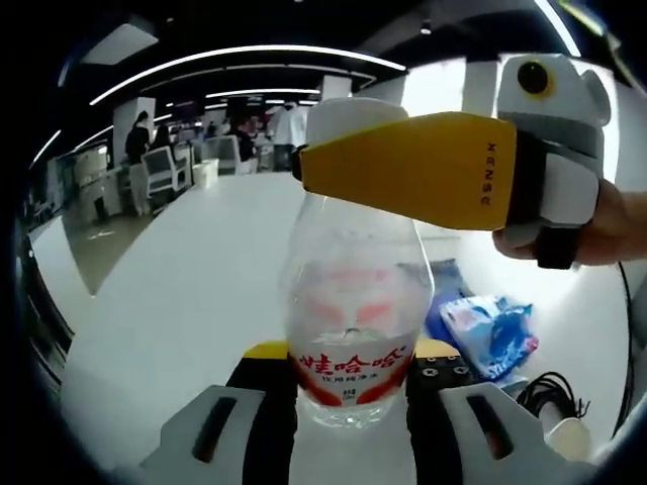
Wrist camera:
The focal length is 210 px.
**How far into the scene is the spot at (469, 333), counting from the camera, in millimetres?**
about 172 mm

**Roughly how far is the spot at (302, 369) from the white table near (191, 293) in the actual scene, in millimetres?**
about 225 mm

**Is the spot at (326, 290) further away from the camera than the white table near (191, 293)? Yes or no?**
no

**depth of the spot at (459, 98) relative to the spot at (302, 369), how much more
Use millimetres.**
about 2195 mm

**Is the camera closer to the spot at (334, 206) than to the spot at (178, 353)? Yes or no?**
yes

**how far away is the spot at (236, 185) from the camera in this shot
Use millimetres.**
about 639 mm

